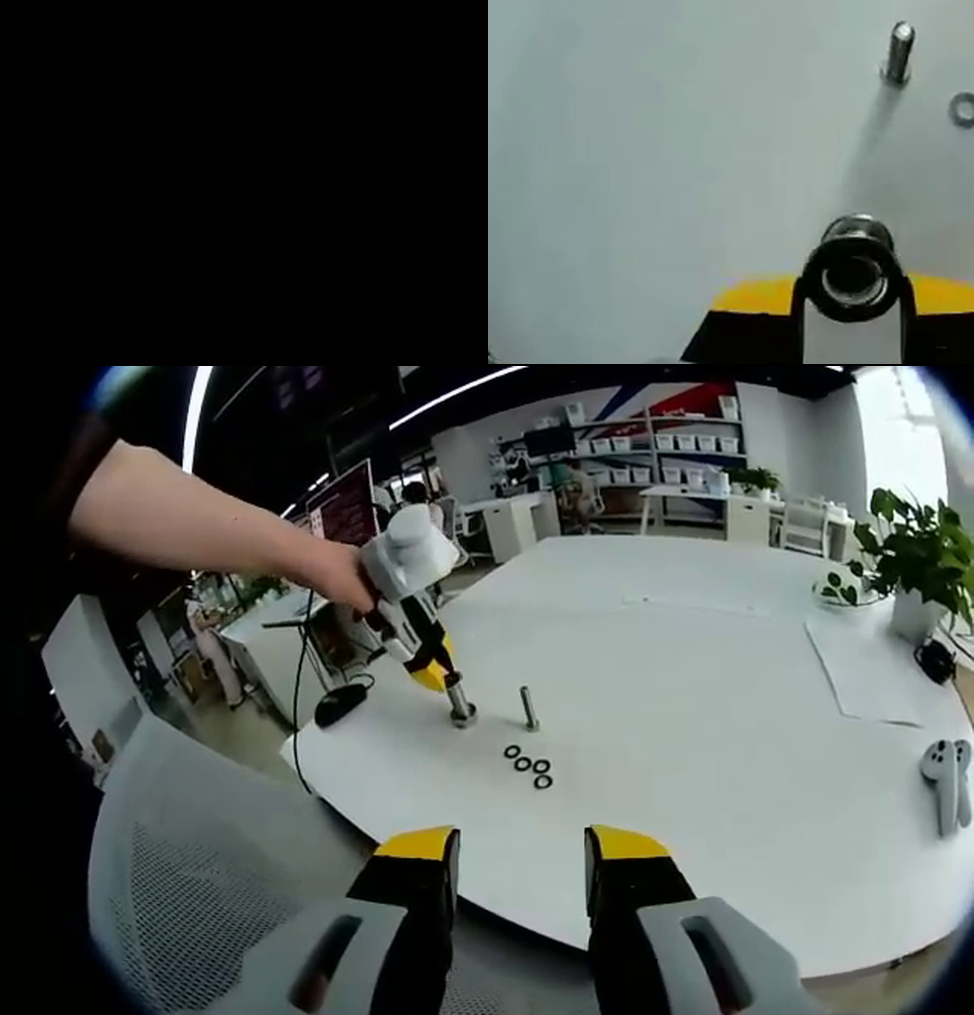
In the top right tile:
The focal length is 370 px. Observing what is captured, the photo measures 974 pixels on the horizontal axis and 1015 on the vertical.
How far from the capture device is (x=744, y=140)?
216mm

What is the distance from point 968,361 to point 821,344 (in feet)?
0.507

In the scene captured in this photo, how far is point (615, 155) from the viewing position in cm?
25.3

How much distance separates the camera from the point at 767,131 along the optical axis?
21.1cm

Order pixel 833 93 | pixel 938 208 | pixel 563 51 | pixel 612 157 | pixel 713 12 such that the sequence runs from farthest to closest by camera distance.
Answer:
1. pixel 563 51
2. pixel 612 157
3. pixel 713 12
4. pixel 833 93
5. pixel 938 208

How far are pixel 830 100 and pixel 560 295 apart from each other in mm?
267

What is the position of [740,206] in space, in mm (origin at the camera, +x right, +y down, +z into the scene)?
(5, 14, 218)

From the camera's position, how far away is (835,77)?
7.70 inches

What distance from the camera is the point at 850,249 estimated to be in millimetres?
91

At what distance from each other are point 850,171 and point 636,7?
7.63 inches

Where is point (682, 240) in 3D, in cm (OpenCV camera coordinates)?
(-3.2, 3.8, 23.3)

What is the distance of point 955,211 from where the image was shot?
172 millimetres

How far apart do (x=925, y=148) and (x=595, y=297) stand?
25.5 cm

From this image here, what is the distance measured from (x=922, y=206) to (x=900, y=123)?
1.90 inches

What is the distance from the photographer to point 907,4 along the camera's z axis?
179mm

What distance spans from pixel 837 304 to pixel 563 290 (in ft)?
0.862

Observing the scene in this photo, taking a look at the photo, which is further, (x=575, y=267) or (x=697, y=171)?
(x=575, y=267)

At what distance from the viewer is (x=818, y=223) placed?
0.201 meters

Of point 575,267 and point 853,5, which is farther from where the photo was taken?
point 575,267

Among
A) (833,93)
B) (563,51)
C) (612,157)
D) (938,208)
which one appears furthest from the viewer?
(563,51)

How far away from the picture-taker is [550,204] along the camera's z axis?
28.3 centimetres

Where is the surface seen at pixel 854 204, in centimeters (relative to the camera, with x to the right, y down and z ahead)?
(6.6, 1.3, 19.3)
